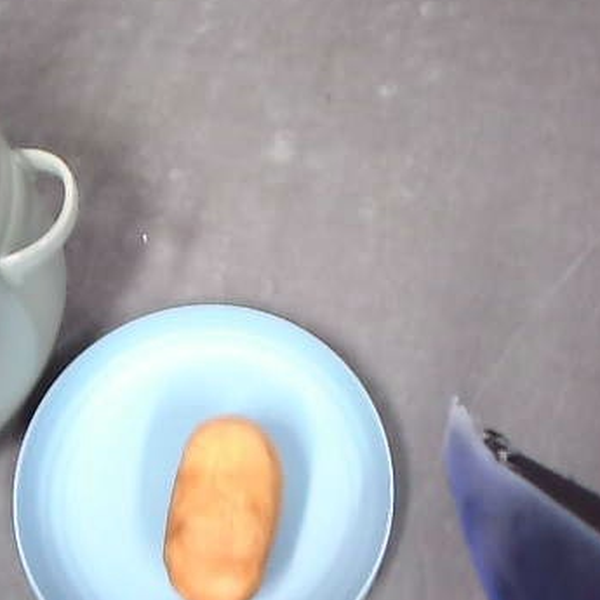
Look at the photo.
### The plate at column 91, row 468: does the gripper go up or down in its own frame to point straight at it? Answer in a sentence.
In gripper coordinates, pointing straight at the plate at column 91, row 468 requires the gripper to move down.

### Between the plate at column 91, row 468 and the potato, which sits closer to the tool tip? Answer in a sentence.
Measured against the plate and the potato, the gripper tips sit closer to the potato.

